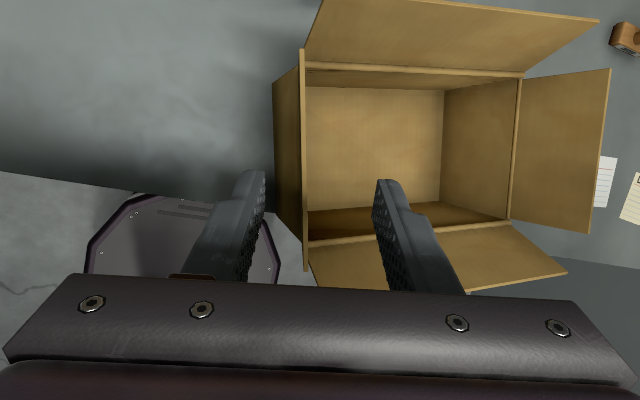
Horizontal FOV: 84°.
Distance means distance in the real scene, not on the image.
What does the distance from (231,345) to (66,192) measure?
4.168 feet

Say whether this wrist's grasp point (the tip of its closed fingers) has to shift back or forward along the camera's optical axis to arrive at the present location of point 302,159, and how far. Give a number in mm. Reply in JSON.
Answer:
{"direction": "forward", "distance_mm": 43}

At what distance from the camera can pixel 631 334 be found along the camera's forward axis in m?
0.977

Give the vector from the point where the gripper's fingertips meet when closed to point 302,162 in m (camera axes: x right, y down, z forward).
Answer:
(-0.010, -0.019, 0.043)

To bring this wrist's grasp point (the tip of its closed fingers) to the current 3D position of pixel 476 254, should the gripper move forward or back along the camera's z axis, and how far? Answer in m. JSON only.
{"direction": "forward", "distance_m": 0.138}

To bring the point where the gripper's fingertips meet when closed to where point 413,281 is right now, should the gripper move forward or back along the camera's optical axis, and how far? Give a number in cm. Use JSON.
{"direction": "back", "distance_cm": 6.3}

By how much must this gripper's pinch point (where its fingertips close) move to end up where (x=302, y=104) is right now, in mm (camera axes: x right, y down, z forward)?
(-10, -51, 37)

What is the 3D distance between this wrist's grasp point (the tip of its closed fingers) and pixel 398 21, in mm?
139

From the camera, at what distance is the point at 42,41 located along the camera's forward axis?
0.300 metres

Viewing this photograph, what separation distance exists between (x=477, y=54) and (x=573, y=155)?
0.117 meters

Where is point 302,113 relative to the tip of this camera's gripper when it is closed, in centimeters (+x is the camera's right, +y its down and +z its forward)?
(-1.0, -4.6, 3.8)

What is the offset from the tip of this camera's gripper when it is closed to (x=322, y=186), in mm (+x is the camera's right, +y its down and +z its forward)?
(3, -12, 233)

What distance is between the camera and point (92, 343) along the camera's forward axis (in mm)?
61

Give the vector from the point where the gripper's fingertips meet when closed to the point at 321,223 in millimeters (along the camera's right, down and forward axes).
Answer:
(2, 26, 181)

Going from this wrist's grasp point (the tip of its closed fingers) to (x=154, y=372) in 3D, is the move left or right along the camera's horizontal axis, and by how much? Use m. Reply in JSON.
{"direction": "left", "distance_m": 0.026}

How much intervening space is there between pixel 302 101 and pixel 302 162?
0.034 m

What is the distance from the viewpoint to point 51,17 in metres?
0.299

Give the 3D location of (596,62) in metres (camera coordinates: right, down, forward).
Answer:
(0.384, -0.191, 0.495)

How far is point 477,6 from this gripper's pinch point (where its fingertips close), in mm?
168

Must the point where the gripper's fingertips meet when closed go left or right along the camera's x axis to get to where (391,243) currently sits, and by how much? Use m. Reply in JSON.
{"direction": "right", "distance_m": 0.025}
